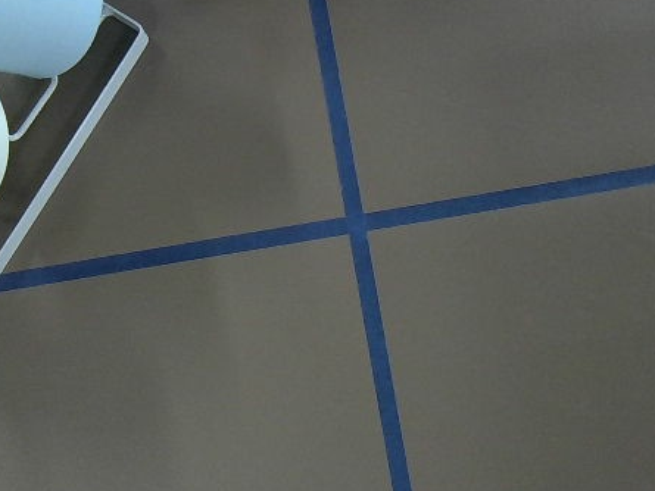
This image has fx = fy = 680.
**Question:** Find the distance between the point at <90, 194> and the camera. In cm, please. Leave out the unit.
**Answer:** 37.3

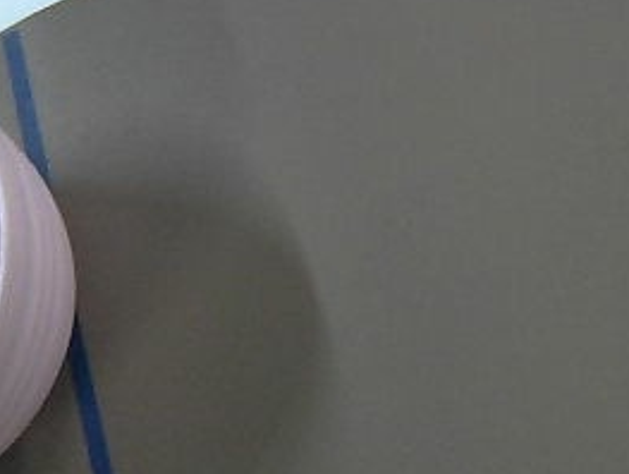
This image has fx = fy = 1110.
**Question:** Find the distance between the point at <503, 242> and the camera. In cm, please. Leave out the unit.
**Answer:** 44.6

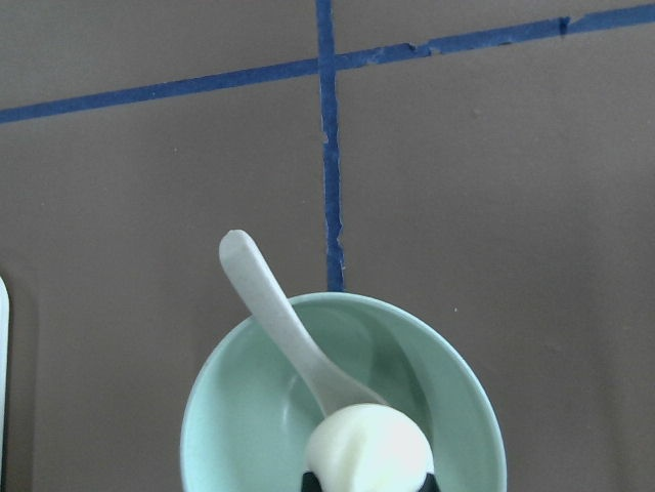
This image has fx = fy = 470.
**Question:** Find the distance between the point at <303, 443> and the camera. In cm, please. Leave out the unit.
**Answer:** 24.5

